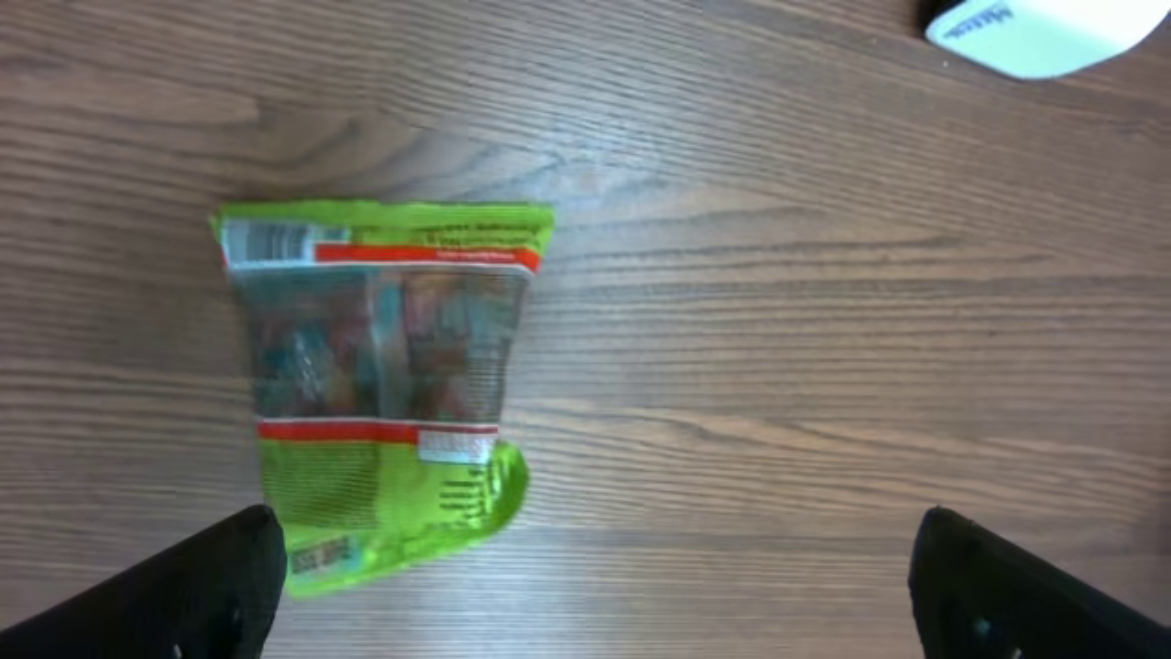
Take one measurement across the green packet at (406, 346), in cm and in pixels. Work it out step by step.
Real size ≈ 15.3 cm
Edge pixels: (379, 204), (447, 551)
Size in pixels = √((447 − 379)² + (551 − 204)²) = 354 px
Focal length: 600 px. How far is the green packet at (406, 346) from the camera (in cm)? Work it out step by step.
Depth = focal length × real size ÷ size in pixels = 600 × 15.3 ÷ 354 = 25.9 cm
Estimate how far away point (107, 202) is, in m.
0.246
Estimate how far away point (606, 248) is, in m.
0.299
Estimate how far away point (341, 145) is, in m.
0.262
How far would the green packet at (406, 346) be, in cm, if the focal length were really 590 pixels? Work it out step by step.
Depth = focal length × real size ÷ size in pixels = 590 × 15.3 ÷ 354 = 25.5 cm
